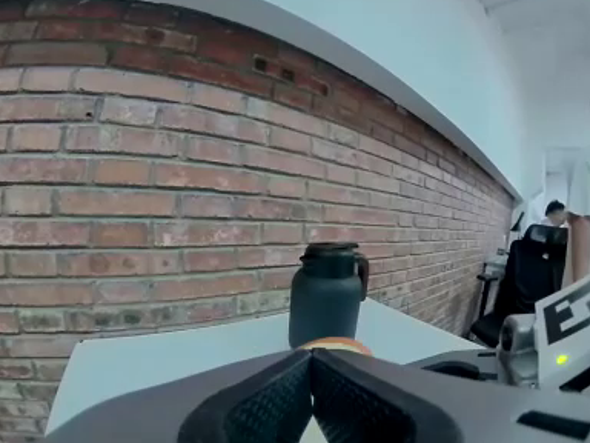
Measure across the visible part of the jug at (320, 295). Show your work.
Physical size ≈ 14.1 cm
Edges: (291, 295), (366, 295)
Size in pixels = 366 - 291 = 75 px
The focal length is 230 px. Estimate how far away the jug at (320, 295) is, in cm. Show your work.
Depth = focal length × physical size / size in pixels = 230 × 14.1 / 75 = 43.2 cm
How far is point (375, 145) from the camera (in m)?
0.714
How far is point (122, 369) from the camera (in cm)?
29.8
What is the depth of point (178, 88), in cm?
37.4
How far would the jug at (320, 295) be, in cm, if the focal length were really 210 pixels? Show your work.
Depth = focal length × physical size / size in pixels = 210 × 14.1 / 75 = 39.5 cm
